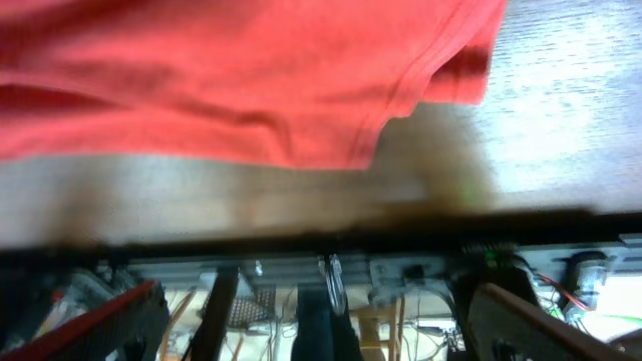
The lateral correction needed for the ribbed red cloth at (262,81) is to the left.
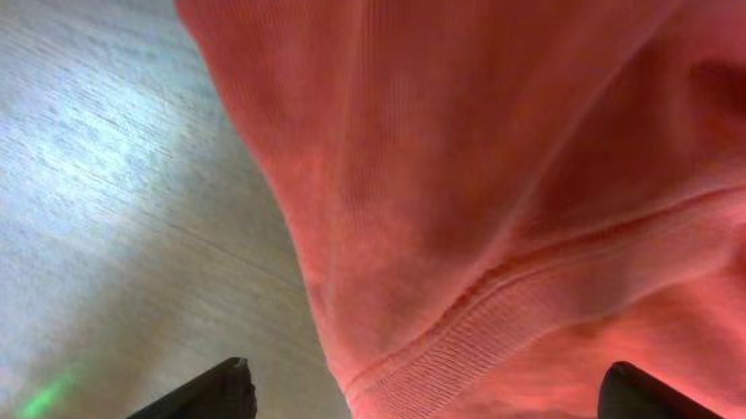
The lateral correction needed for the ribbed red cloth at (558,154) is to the right.
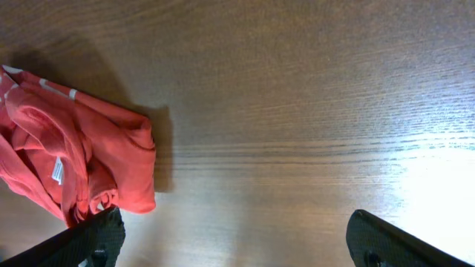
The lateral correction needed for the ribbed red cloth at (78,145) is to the left.
